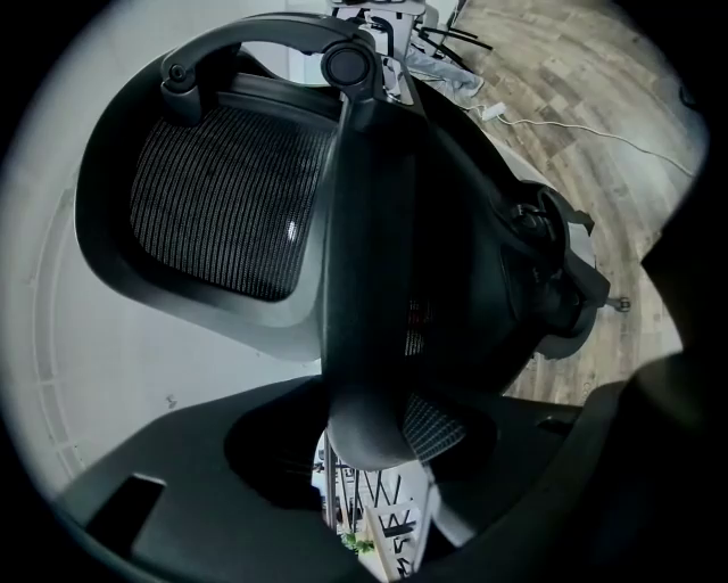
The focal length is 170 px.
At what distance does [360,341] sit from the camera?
0.280ft

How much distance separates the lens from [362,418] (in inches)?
3.51

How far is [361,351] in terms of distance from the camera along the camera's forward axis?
0.086 metres
